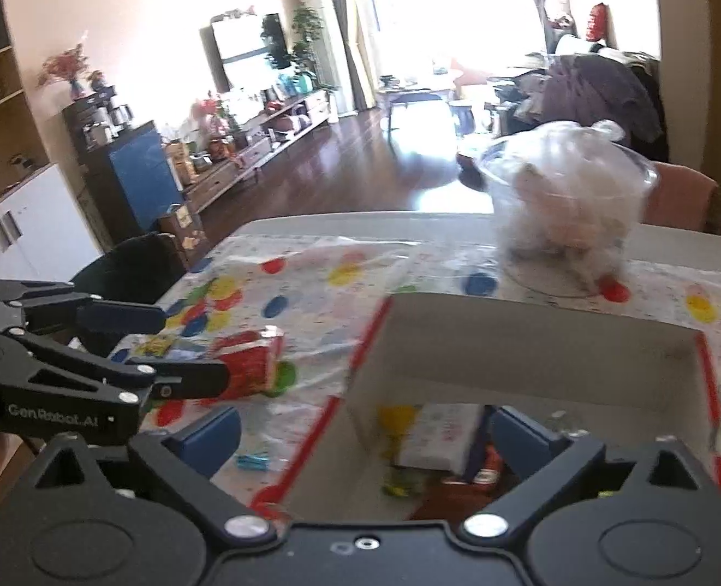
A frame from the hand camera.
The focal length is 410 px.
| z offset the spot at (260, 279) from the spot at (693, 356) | 38.2 centimetres. |
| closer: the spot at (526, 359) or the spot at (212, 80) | The spot at (526, 359). |
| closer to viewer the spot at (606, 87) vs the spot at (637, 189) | The spot at (637, 189). |
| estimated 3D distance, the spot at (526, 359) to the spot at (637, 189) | 24.1 centimetres. |
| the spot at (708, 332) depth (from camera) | 34.9 centimetres. |
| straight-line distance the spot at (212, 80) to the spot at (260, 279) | 322.4 centimetres. |
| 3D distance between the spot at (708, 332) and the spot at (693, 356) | 18.5 centimetres. |
